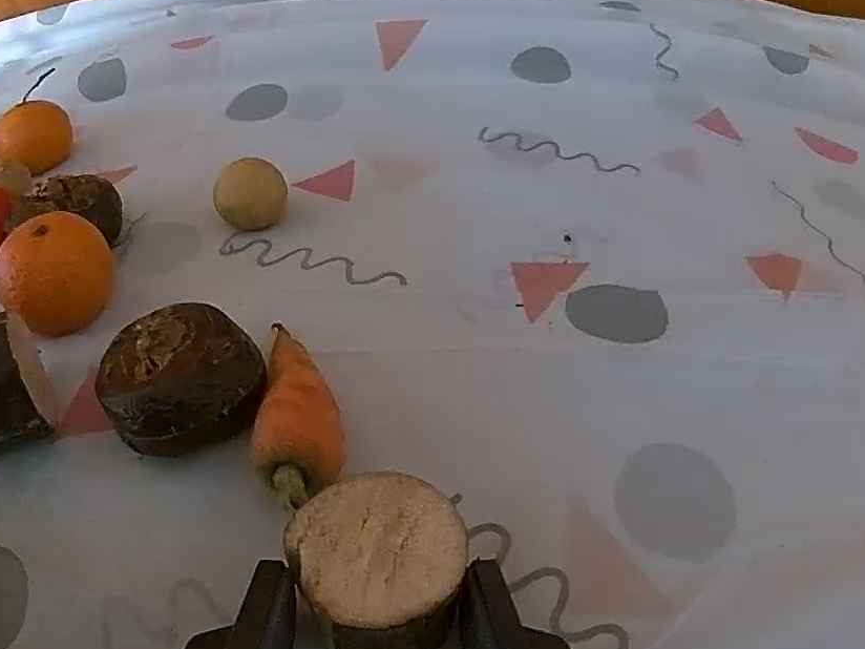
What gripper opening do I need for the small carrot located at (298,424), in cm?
The small carrot located at (298,424): about 2 cm.
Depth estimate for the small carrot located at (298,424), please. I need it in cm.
14 cm or so.
